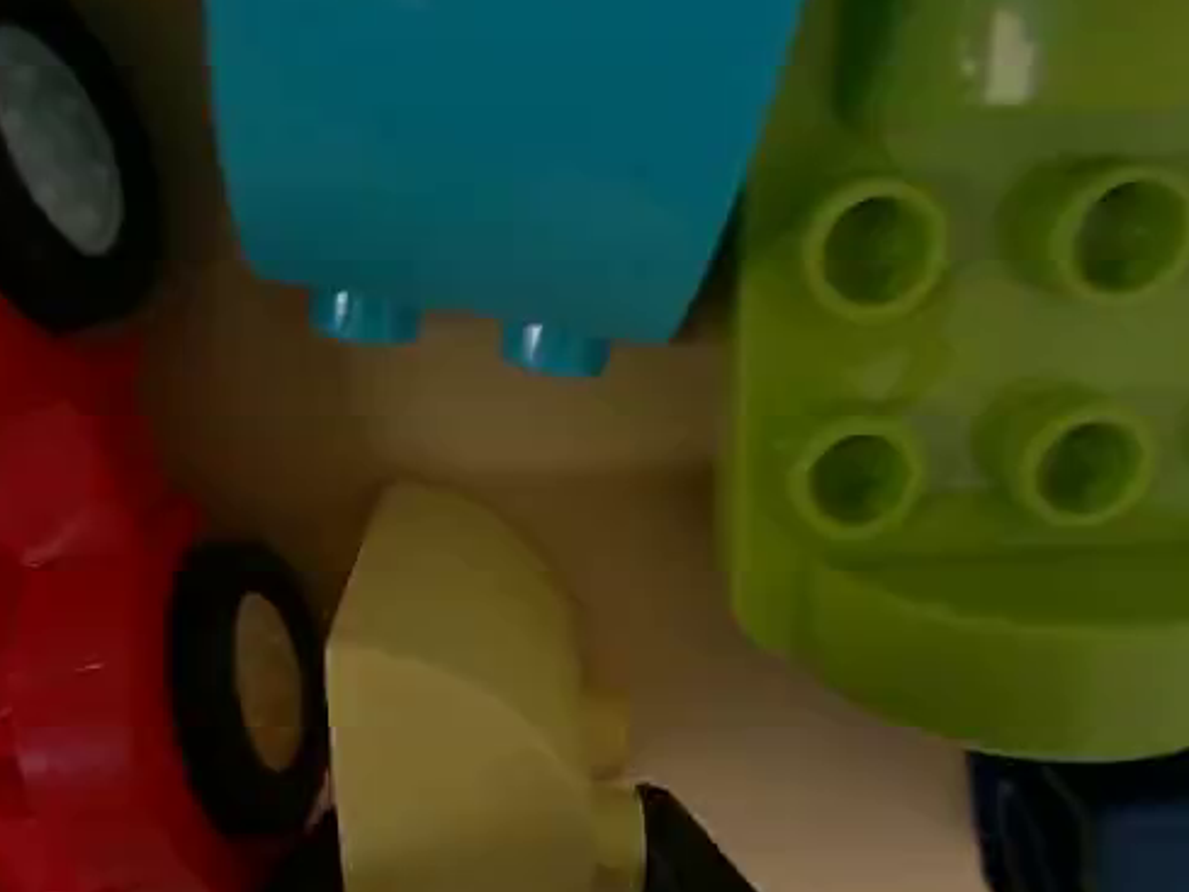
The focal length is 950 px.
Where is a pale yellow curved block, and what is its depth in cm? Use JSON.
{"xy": [463, 861], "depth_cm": 7.4}
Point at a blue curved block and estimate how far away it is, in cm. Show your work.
Pixel: (499, 105)
Opposite edges: (217, 143), (752, 143)
Size in the image = 752 − 217 = 535 px
True size ≈ 3.2 cm
Depth = focal length × true size / size in the image = 950 × 3.2 / 535 = 5.7 cm
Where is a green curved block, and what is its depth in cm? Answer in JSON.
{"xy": [864, 601], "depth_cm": 7.0}
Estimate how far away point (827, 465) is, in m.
0.07
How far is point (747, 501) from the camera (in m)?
0.07
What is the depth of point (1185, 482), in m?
0.07
